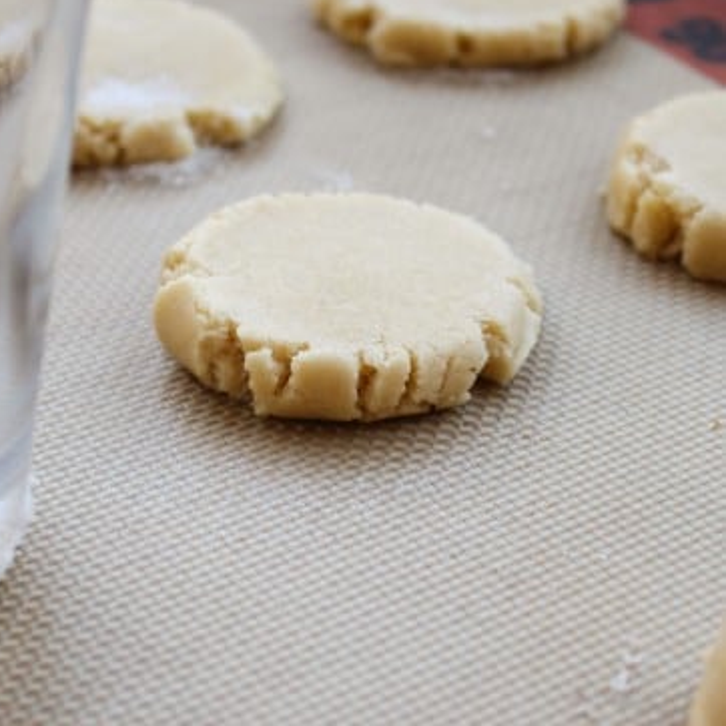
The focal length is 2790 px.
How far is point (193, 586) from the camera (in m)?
0.42
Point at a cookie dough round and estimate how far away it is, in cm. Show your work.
Position in the image: (343, 305)
Edge pixels: (155, 301), (540, 313)
Span in pixels = √((540 - 155)² + (313 - 301)²) = 385 px
Real span ≈ 6.4 cm
Distance from the camera = focal length × real span / span in pixels = 2790 × 6.4 / 385 = 46.4 cm
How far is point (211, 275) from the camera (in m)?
0.47
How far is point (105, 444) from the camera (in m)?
0.45
